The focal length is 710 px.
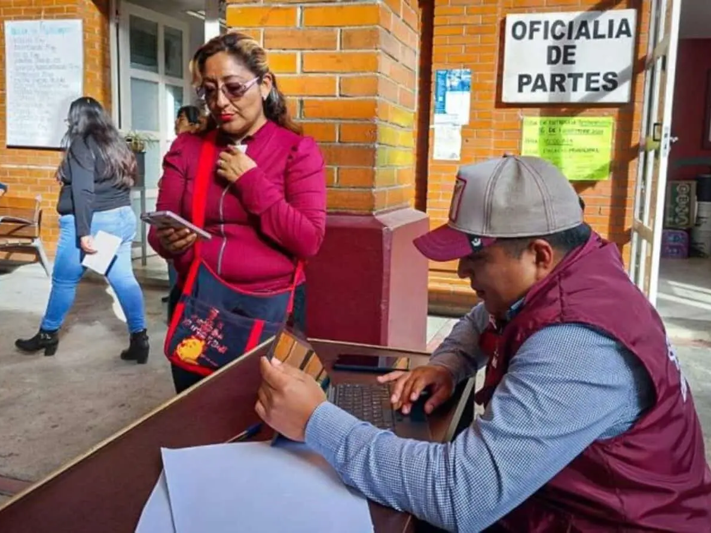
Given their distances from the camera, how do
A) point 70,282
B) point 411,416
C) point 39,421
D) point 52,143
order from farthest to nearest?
point 52,143 → point 70,282 → point 39,421 → point 411,416

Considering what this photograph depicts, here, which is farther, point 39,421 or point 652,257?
point 652,257

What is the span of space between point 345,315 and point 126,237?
2.13m

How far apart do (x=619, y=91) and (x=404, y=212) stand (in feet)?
9.41

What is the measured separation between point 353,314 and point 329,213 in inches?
14.5

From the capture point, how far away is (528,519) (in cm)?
106

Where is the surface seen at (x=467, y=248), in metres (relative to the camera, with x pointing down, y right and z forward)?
(-0.03, 0.17, 1.09)

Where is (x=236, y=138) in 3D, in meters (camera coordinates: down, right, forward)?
(-0.33, -0.31, 1.85)

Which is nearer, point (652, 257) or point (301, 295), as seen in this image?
point (301, 295)

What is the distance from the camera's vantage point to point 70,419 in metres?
3.24

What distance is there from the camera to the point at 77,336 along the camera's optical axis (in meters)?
4.51

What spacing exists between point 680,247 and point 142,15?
6.70 meters

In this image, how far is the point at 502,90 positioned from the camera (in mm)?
5175

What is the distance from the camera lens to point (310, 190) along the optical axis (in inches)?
72.6

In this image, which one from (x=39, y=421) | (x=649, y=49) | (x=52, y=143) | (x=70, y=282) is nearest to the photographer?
(x=39, y=421)

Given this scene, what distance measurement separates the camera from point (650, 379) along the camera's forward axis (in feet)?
3.20

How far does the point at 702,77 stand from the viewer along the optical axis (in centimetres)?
927

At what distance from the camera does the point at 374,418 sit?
1289 millimetres

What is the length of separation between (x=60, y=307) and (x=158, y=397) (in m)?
0.96

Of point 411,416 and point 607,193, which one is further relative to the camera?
point 607,193

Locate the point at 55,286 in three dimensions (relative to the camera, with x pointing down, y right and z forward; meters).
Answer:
(0.11, -1.67, 3.96)

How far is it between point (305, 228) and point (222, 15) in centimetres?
408

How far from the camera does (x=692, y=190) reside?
883 cm
